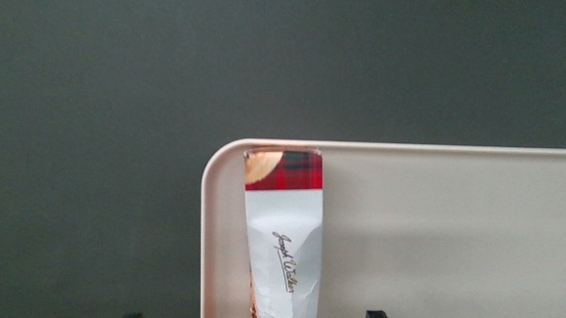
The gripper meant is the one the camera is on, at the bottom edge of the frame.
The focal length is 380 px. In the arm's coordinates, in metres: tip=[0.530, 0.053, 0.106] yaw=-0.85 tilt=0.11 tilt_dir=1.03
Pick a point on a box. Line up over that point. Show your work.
Box: at (285, 245)
Spot straight below the gripper: (258, 289)
Gap right in the image ≈ 0.014 m
Gap up in the image ≈ 0.024 m
Image right, in the arm's axes = (cos(yaw), sin(yaw)) = (cos(-0.85), sin(-0.85)) = (0.660, -0.751)
Image up, in the arm's axes = (-sin(yaw), cos(yaw)) = (0.751, 0.660)
Move = gap right * image right + gap up * image up = 0.014 * (0.660, -0.751) + 0.024 * (0.751, 0.660) = (0.027, 0.005) m
Goal = tip + move = (0.530, 0.053) + (0.027, 0.005) = (0.557, 0.058) m
Distance to move = sqrt(0.027^2 + 0.005^2) = 0.027 m
Lined up already (within 0.02 m)? 0.027 >= 0.02, so no
